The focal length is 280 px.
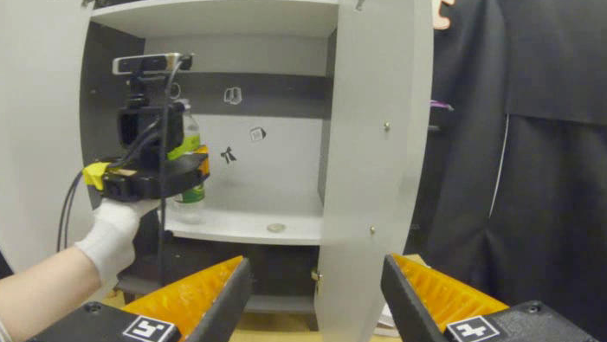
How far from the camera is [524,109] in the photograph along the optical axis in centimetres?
77.2

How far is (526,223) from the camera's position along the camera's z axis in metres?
0.789

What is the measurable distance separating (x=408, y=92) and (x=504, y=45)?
42.64 inches

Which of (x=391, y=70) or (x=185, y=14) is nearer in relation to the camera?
(x=391, y=70)

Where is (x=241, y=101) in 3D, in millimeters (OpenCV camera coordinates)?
(-149, -185, 627)

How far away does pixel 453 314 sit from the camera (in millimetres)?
81

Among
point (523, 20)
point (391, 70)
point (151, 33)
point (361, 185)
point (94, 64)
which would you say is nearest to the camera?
point (391, 70)

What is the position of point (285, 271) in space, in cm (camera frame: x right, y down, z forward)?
(-4.7, 28.9, 65.8)

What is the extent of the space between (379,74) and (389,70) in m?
0.023

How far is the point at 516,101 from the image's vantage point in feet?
2.640

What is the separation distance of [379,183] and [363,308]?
0.147 meters

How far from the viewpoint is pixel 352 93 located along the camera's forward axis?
303 millimetres

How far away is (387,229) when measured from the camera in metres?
0.204

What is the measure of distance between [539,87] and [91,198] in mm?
1367

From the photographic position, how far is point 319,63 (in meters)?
0.605

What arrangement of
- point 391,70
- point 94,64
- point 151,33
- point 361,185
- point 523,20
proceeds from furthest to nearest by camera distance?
point 523,20 > point 151,33 > point 94,64 > point 361,185 > point 391,70

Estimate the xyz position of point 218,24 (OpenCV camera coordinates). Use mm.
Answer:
(-183, -346, 487)

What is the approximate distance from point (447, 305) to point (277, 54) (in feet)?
2.103

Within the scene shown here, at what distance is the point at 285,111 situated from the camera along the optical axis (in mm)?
637

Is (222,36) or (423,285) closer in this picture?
(423,285)

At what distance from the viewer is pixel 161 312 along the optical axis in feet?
0.282

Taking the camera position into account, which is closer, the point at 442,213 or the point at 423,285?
the point at 423,285

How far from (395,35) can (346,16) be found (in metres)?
0.183
